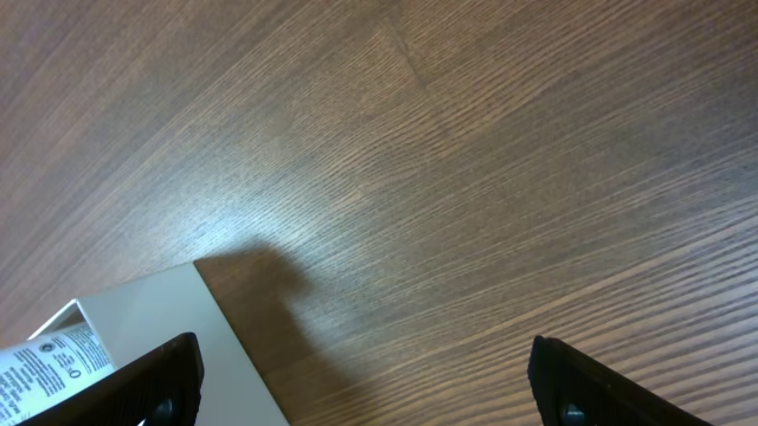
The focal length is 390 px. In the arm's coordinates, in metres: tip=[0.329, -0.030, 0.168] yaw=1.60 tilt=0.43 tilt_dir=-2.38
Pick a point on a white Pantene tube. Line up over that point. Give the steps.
White Pantene tube: pixel (59, 362)
Where the gripper would land: (454, 235)
Offset right in the picture ≈ -0.235 m
Offset up in the picture ≈ -0.079 m
Picture right, in the arm's axes = (cos(yaw), sin(yaw)) = (cos(1.60), sin(1.60)) = (-0.029, 1.000)
Picture up, in the arm's axes = (-sin(yaw), cos(yaw)) = (-1.000, -0.029)
Move = offset right × picture right + offset up × picture up = -0.235 × (-0.029, 1.000) + (-0.079) × (-1.000, -0.029) = (0.086, -0.233) m
Target = tip + move = (0.329, -0.030) + (0.086, -0.233) = (0.415, -0.263) m
Distance to move = √(0.086² + (-0.233)²) = 0.248 m
Already lined up (within 0.02 m)? 0.248 ≥ 0.02, so no
